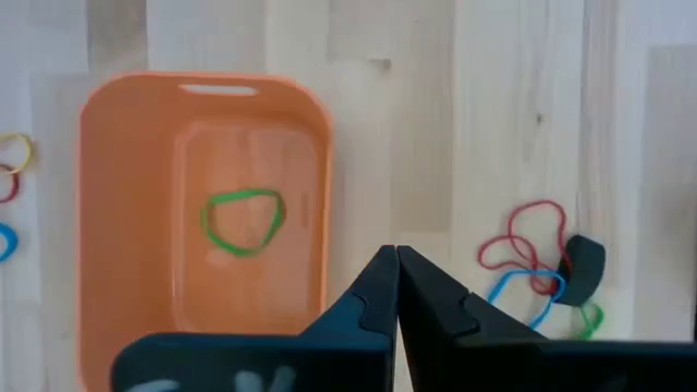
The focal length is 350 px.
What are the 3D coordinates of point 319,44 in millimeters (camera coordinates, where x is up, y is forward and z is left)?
(117, 264, 24)

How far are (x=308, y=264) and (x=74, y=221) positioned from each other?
19.3cm

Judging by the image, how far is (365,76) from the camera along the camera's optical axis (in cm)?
26.4

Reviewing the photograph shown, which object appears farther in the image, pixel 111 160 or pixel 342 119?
pixel 342 119

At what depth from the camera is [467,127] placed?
0.263 meters

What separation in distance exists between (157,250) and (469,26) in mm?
286

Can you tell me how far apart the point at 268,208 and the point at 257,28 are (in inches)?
5.36

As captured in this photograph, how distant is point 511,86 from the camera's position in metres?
0.259

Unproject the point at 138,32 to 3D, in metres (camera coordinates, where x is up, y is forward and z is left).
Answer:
(0.130, 0.269, 0.164)

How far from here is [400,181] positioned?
0.877 feet

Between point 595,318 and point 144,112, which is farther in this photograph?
point 595,318

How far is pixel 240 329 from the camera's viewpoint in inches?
10.82

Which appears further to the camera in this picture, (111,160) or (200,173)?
(200,173)

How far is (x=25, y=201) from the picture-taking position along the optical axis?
0.281 m

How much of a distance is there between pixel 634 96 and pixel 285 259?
286 mm

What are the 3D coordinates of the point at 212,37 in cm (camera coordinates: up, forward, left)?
(12.4, 26.7, 10.6)

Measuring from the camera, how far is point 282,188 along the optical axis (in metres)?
0.268

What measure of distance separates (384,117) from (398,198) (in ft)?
0.204

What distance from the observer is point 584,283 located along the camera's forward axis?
24.8 centimetres

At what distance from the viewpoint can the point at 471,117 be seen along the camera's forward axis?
0.262 meters

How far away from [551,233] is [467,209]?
0.066m
